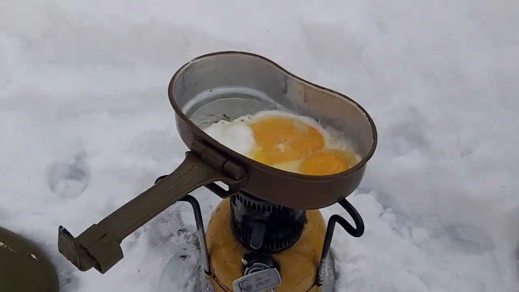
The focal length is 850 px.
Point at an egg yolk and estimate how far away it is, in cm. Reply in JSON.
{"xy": [284, 140], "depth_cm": 68.9}
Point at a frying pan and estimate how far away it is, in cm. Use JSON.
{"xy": [221, 163], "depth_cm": 61.0}
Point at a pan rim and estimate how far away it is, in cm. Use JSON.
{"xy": [255, 162], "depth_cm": 60.7}
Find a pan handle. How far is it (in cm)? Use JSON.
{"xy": [142, 212], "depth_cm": 57.5}
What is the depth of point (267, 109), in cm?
71.9
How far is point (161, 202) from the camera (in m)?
0.582
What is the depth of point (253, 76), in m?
0.711
